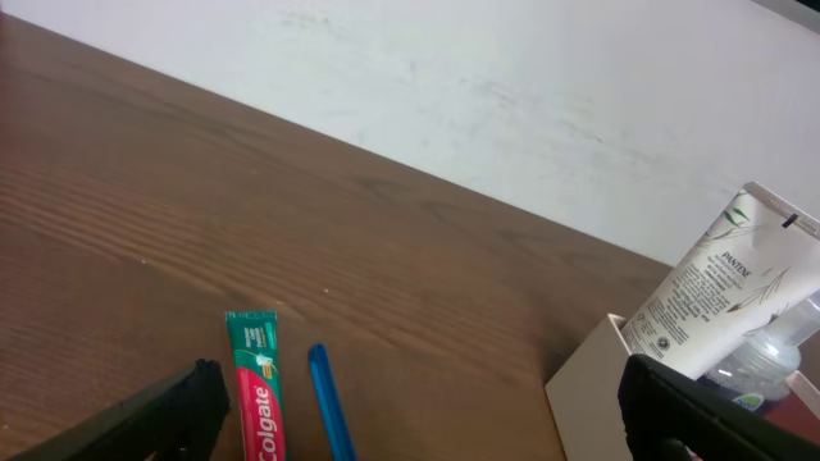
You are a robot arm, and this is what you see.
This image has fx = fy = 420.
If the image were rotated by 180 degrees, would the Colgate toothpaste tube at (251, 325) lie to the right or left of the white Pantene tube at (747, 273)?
right
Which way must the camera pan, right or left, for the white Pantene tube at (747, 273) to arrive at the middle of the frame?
right
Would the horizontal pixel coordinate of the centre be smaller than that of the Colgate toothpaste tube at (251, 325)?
no
